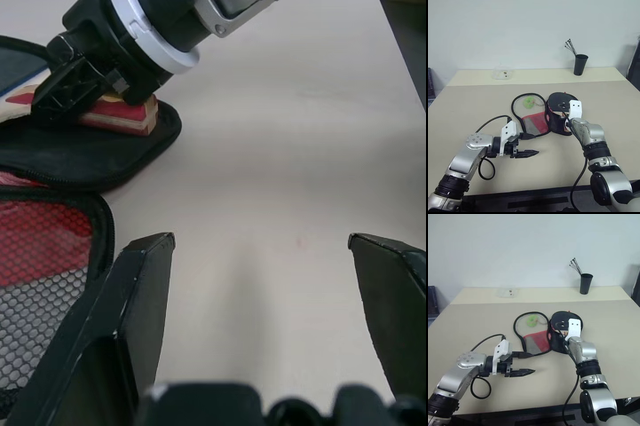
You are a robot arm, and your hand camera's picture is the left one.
does point (137,53) sit closer to the lens than point (304,358) does
Yes or no?
Answer: No.
Quick one: depth of point (167,18)? I need it in millimetres. Number only.
Answer: 180
What depth does the camera see point (282,328) at? I need it in millimetres. Number only.
Answer: 162
How much is the distance from the case near (57,160) to point (49,236)? I need it in millimetres. Number only.
Answer: 49
i need the depth for the case near (57,160)
I need it in millimetres. Number only.
Answer: 209
Tell me the distance from the camera to point (49,236). I need it in millimetres. Number only.
Answer: 187
